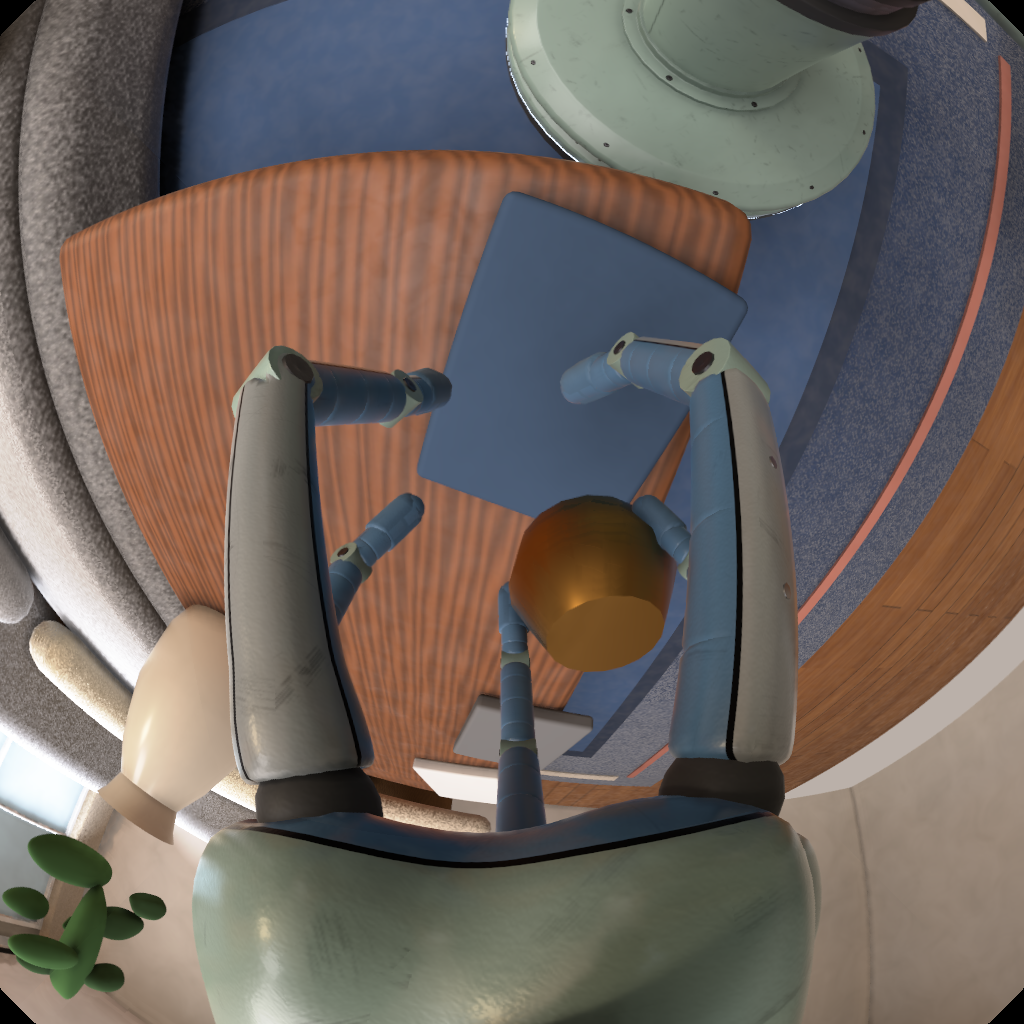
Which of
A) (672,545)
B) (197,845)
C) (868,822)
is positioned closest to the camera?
(672,545)

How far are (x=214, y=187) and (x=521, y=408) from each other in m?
0.343

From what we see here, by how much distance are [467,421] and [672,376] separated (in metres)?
0.245

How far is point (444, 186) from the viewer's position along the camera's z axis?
0.227 metres

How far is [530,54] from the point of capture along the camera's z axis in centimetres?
24.2

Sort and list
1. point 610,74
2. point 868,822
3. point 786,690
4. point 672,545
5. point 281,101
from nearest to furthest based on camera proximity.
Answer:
1. point 786,690
2. point 672,545
3. point 610,74
4. point 281,101
5. point 868,822

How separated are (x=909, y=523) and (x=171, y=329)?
1.529 meters

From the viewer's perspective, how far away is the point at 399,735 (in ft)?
2.723

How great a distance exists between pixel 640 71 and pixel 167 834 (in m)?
1.181

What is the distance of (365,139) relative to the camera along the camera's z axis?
0.471 metres

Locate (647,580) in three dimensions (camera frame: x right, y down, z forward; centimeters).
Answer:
(5.3, 2.7, 15.8)

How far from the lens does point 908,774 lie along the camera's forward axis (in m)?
1.968

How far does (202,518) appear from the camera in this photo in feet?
1.540

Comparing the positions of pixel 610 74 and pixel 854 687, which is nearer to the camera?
pixel 610 74

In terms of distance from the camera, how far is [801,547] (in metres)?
0.889

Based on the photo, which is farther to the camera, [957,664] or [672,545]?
[957,664]

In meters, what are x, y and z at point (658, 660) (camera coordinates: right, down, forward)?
(0.463, 0.470, 1.223)

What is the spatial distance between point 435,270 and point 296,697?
30.3 centimetres

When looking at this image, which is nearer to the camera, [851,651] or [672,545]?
[672,545]

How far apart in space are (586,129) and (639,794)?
3.164m

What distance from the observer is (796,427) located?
0.702 m

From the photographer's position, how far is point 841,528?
2.741ft

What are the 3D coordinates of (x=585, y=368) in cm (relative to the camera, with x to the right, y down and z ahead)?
(2.4, -4.7, 13.1)
